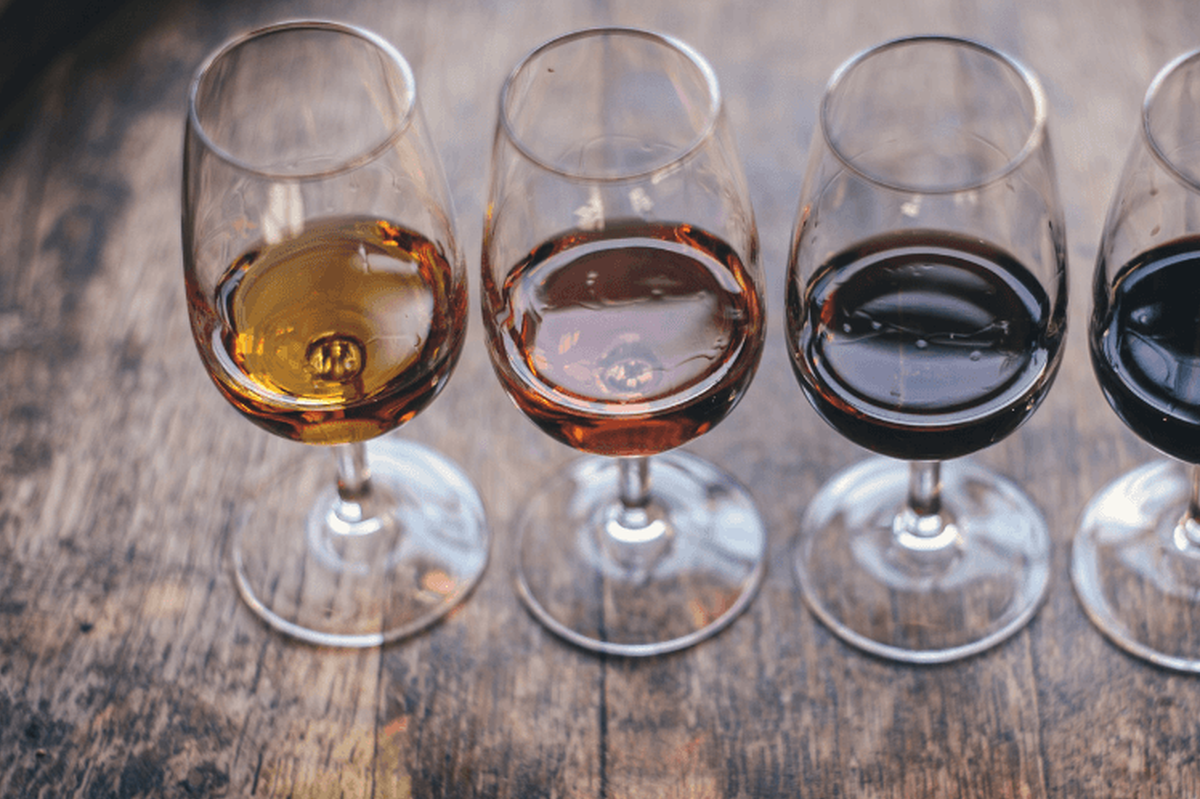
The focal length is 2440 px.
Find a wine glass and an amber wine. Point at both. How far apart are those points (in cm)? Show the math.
Wine glass: at (332, 328), depth ≈ 56.4 cm
Amber wine: at (332, 329), depth ≈ 56.4 cm
Offset across the image ≈ 0.0 cm
Depth offset = 56.4 - 56.4 = 0.0 cm
Total distance = sqrt(offset across the image^2 + depth offset^2) = sqrt(0.0^2 + 0.0^2) = 0.0 cm
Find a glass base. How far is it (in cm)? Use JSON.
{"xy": [360, 549], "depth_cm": 60.1}
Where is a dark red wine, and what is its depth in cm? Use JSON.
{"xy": [628, 336], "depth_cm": 56.0}
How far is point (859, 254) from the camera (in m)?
0.558
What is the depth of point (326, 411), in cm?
55.0
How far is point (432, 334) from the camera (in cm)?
56.2
